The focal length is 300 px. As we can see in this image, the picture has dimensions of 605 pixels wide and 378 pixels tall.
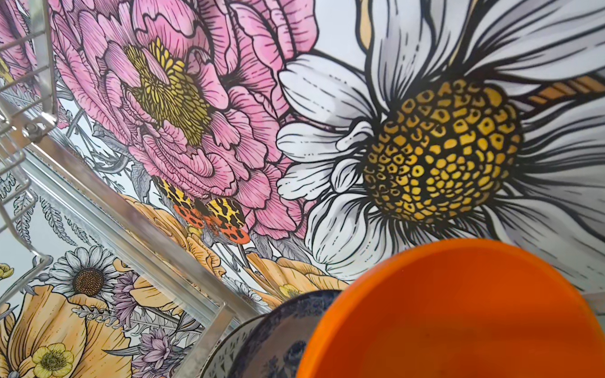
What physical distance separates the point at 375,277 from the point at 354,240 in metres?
0.180

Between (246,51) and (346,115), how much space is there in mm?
77

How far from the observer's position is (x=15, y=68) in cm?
40.2

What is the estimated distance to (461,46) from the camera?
146 mm

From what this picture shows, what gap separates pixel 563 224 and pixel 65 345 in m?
0.751

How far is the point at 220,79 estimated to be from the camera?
0.766 feet

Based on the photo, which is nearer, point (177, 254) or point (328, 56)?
point (328, 56)

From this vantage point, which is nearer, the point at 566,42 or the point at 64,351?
the point at 566,42

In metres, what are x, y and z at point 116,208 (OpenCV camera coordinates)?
(-0.145, 0.015, 0.231)

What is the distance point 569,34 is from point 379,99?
0.263ft

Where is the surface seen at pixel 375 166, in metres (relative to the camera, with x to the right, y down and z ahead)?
(0.049, -0.013, 0.209)

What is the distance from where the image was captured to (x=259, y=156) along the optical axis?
0.266m

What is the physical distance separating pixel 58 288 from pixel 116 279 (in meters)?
0.099

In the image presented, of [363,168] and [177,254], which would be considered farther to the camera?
[177,254]

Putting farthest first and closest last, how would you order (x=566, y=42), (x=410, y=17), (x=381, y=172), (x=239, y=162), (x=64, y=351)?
(x=64, y=351) → (x=239, y=162) → (x=381, y=172) → (x=410, y=17) → (x=566, y=42)

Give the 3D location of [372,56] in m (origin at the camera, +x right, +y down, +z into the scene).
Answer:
(0.037, -0.064, 0.168)

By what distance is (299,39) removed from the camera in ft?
0.601

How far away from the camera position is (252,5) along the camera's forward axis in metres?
0.185

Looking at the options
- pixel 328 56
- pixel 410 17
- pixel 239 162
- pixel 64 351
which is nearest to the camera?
pixel 410 17

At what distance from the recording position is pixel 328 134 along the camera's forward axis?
0.699 ft

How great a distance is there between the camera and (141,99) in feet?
1.000

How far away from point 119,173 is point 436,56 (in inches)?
17.92

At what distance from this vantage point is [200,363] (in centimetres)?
20.5
